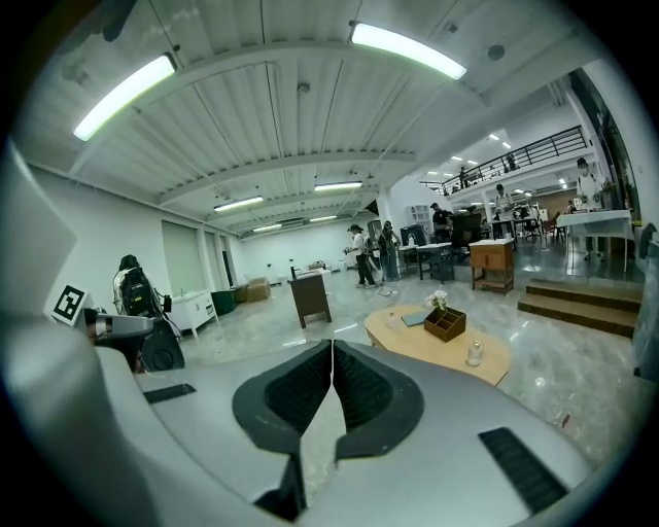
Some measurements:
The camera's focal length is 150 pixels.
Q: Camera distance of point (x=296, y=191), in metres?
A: 4.08
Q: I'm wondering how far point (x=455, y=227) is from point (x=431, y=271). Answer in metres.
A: 1.22
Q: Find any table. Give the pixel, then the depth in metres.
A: (x=431, y=353), 0.64 m
